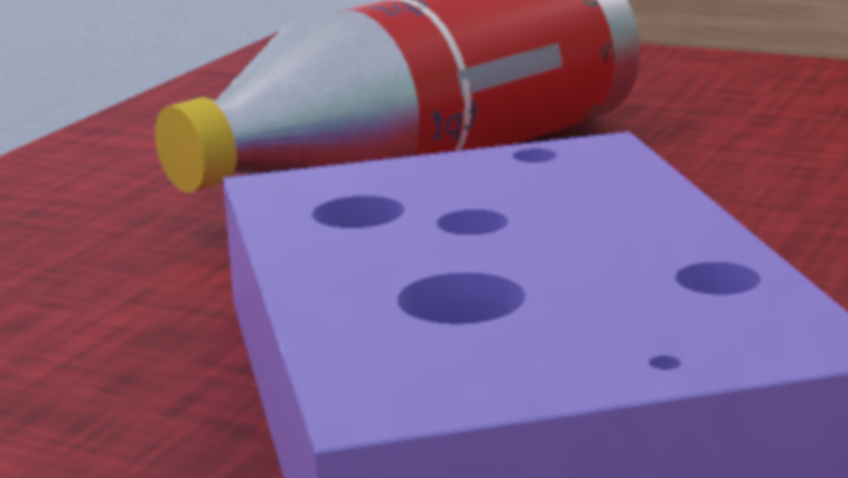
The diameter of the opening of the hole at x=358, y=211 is 0.03 metres.
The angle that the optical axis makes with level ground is 21°.
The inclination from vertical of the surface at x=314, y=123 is 9°.
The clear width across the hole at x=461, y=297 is 0.03 metres.
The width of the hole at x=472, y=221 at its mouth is 0.02 metres.
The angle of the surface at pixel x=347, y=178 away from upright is 90°.
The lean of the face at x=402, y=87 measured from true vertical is 20°.
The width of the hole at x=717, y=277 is 0.02 metres.
